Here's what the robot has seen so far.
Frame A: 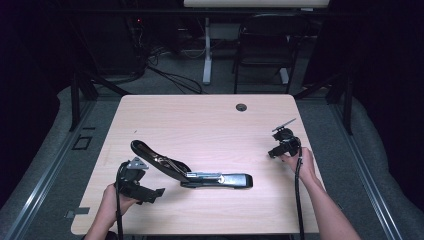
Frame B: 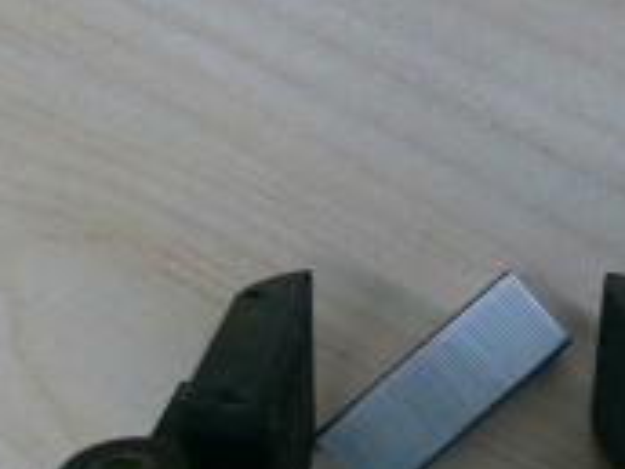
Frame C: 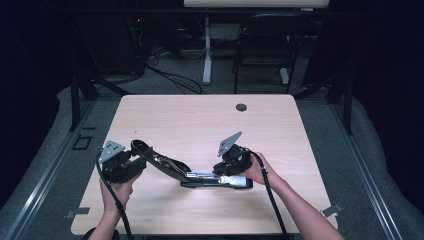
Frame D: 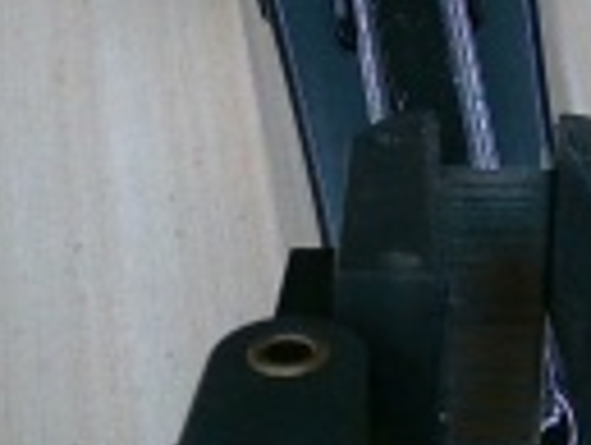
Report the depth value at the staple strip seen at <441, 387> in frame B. about 10.0 cm
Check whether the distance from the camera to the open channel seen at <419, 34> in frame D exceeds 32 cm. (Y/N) N
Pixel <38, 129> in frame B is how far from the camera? about 12.3 cm
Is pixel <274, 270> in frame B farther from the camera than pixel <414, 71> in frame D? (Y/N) N
